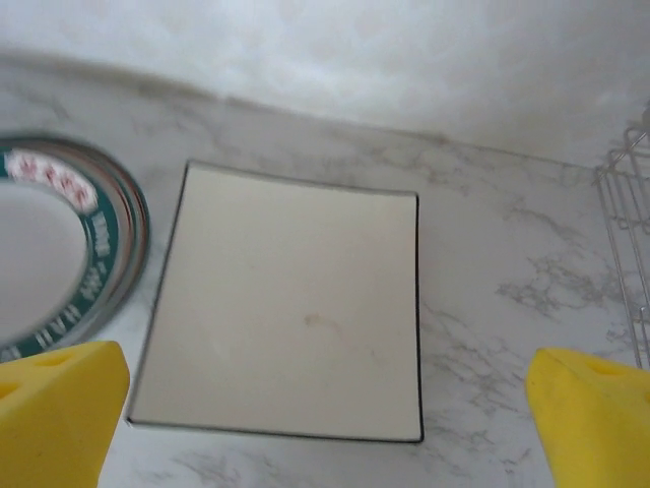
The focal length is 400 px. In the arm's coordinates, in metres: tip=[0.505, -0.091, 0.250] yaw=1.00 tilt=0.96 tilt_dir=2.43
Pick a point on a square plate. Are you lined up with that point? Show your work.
Square plate: at (282, 332)
Where the gripper would land if it went straight down: (268, 404)
Offset right in the image: about 0.008 m
Offset up in the image: about 0.055 m
Image right, in the arm's axes = (cos(yaw), sin(yaw)) = (cos(1.00), sin(1.00)) = (0.540, 0.841)
Image up, in the arm's axes = (-sin(yaw), cos(yaw)) = (-0.841, 0.540)
Move = offset right * image right + offset up * image up = 0.008 * (0.540, 0.841) + 0.055 * (-0.841, 0.540) = (-0.042, 0.036) m
New position = tip + move = (0.505, -0.091) + (-0.042, 0.036) = (0.463, -0.055) m
Distance to move = sqrt((-0.042)^2 + 0.036^2) = 0.055 m
Lined up (within 0.02 m)? 0.055 >= 0.02, so no
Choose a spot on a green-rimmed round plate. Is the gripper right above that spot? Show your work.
Green-rimmed round plate: at (73, 210)
Where the gripper would land if it went straight down: (268, 404)
Offset right in the image: about -0.164 m
Offset up in the image: about 0.135 m
Image right, in the arm's axes = (cos(yaw), sin(yaw)) = (cos(1.00), sin(1.00)) = (0.540, 0.841)
Image up, in the arm's axes = (-sin(yaw), cos(yaw)) = (-0.841, 0.540)
Move = offset right * image right + offset up * image up = -0.164 * (0.540, 0.841) + 0.135 * (-0.841, 0.540) = (-0.202, -0.065) m
New position = tip + move = (0.505, -0.091) + (-0.202, -0.065) = (0.303, -0.156) m
Distance to move = sqrt((-0.202)^2 + (-0.065)^2) = 0.212 m
Lined up (within 0.02 m)? 0.212 >= 0.02, so no
